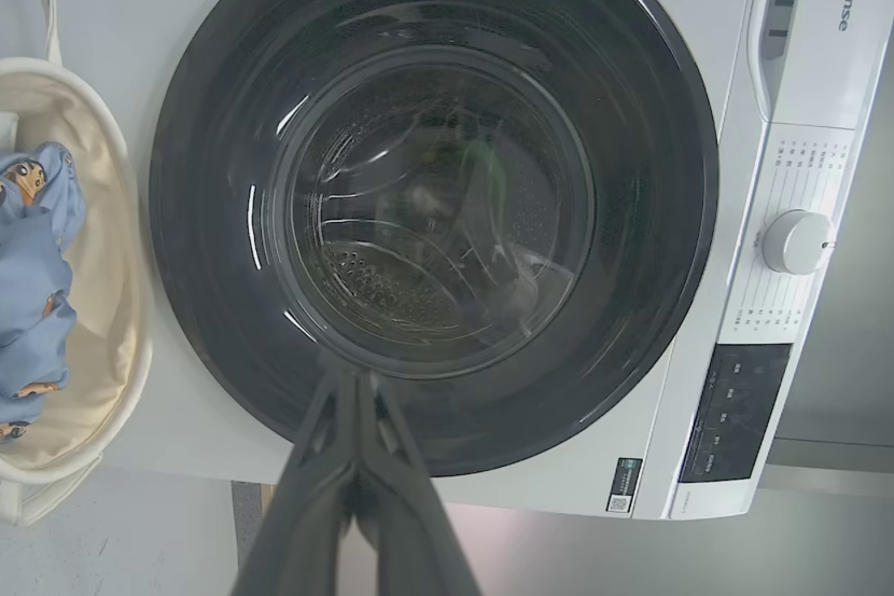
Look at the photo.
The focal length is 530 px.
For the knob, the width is 5.4 cm.
